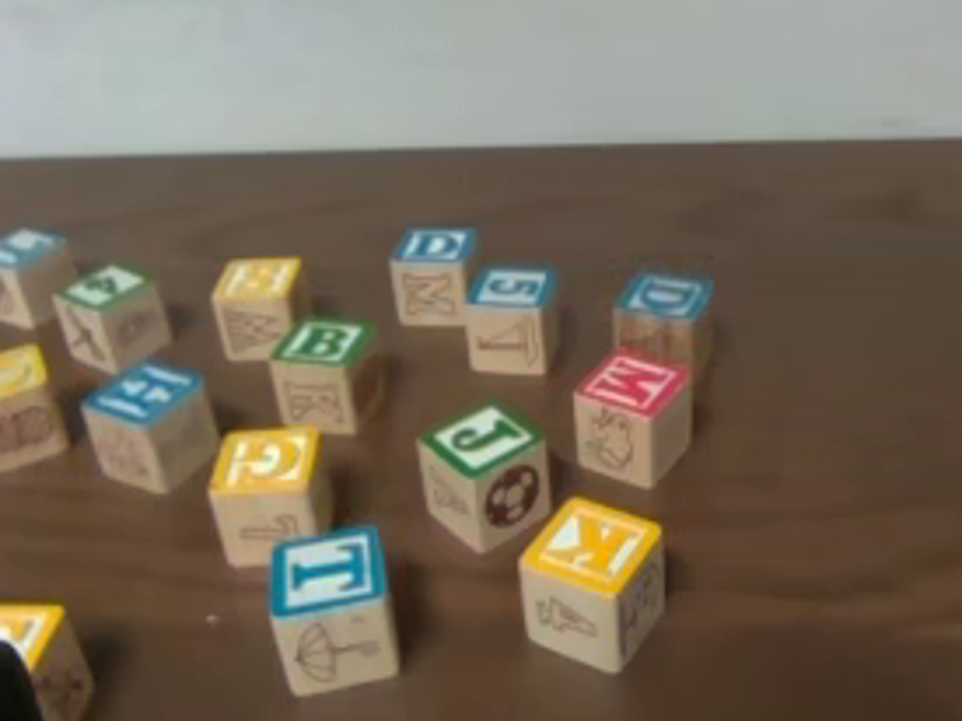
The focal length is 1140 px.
Question: Can I get the width of the cube near (589, 572)? Reply in plain English.
Answer: Just about 4.3 centimetres.

